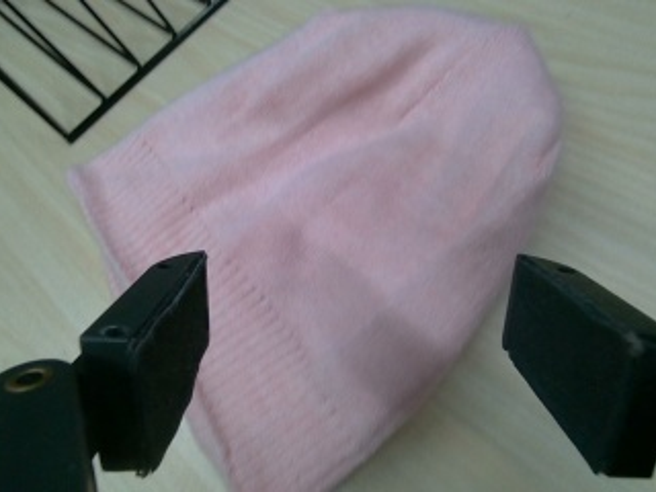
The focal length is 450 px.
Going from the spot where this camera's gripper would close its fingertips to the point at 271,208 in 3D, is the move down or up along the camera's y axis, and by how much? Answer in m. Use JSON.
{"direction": "up", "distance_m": 0.023}

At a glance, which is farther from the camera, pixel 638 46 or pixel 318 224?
pixel 638 46

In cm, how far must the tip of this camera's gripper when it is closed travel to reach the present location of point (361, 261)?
6.1

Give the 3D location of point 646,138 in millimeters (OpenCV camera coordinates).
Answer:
(140, -47, 200)

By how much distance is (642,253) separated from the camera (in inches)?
7.13

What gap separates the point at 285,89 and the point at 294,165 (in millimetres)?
36

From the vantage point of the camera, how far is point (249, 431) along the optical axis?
156 millimetres

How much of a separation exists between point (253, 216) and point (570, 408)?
0.473ft

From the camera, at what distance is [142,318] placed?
0.224ft

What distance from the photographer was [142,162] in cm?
21.5

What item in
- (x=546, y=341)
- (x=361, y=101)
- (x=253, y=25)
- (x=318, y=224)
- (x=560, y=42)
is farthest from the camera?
(x=253, y=25)

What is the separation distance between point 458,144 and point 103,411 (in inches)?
6.23

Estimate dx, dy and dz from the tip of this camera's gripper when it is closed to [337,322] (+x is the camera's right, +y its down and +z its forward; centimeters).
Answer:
(-0.2, 2.3, 5.7)

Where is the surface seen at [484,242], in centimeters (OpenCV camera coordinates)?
(5.5, -0.1, 15.9)

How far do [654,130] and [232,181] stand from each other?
190mm

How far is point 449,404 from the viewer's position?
0.17m

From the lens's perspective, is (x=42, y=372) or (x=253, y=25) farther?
(x=253, y=25)

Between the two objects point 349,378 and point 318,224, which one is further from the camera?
point 318,224

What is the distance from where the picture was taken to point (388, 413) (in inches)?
5.79

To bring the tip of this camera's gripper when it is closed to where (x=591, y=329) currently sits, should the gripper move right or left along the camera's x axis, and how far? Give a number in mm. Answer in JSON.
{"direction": "right", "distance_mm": 37}

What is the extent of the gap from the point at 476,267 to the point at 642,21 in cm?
17.0

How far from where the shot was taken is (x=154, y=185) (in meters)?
0.21

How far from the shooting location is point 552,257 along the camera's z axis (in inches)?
7.37

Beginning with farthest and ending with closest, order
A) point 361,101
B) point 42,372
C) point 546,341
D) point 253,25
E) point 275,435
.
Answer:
point 253,25, point 361,101, point 275,435, point 546,341, point 42,372

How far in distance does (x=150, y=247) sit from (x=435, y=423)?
0.14 meters

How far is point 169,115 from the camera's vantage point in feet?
0.72

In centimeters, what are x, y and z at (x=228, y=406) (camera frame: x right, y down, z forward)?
(-3.7, 5.9, 16.3)
